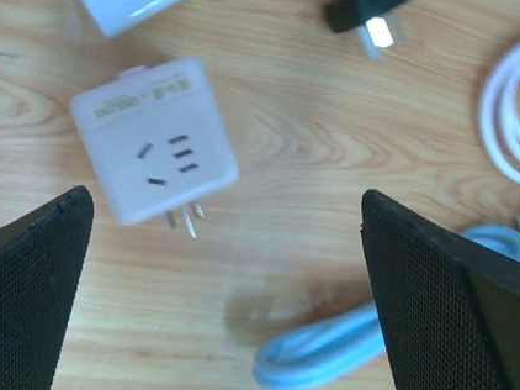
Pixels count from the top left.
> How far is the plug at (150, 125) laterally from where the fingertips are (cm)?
left: 3.0
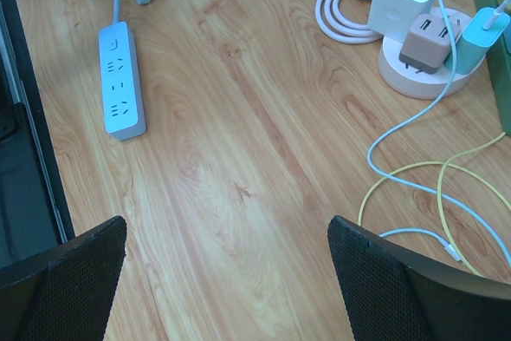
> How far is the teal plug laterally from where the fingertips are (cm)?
right: 22.4
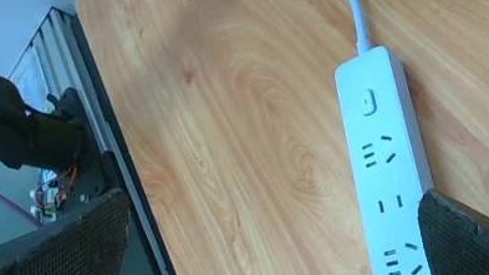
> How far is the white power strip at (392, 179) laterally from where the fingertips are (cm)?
right: 7.1
